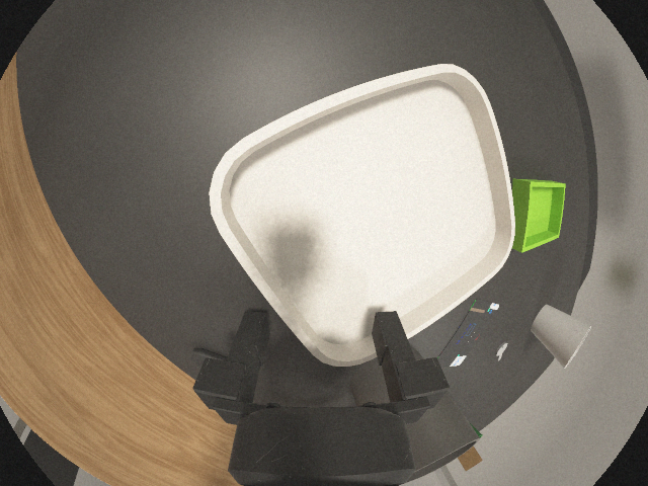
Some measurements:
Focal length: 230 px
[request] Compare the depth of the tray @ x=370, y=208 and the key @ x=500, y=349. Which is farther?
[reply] The key.
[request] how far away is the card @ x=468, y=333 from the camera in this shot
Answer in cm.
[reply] Approx. 18.6 cm.
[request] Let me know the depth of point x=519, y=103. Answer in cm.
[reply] Approx. 11.9 cm.
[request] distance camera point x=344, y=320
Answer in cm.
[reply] Approx. 14.4 cm.
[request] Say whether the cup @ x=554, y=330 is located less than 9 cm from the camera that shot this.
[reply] No.
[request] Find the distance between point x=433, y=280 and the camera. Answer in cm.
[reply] Approx. 14.9 cm.
